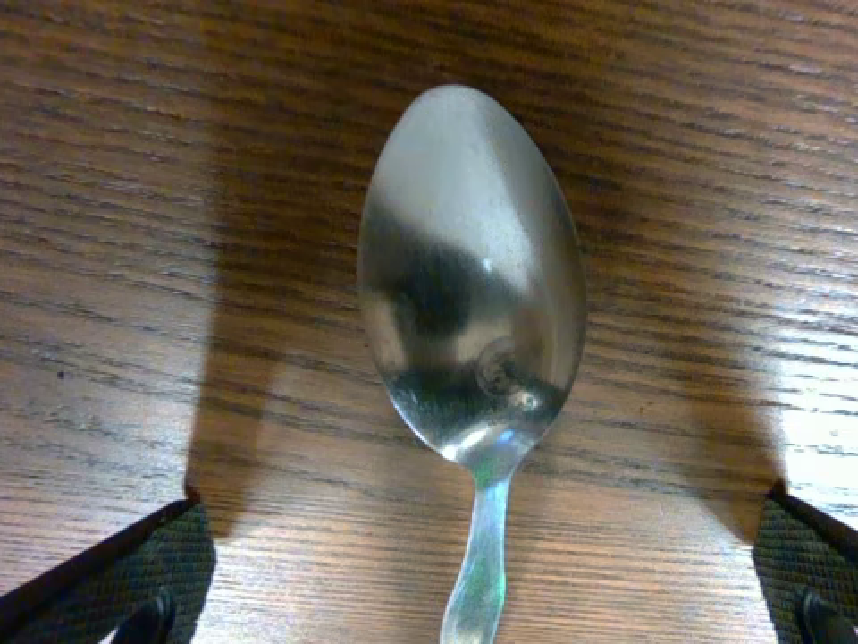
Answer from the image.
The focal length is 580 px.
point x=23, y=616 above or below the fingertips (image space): below
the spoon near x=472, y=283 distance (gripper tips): 5cm
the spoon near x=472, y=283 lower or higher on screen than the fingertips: higher
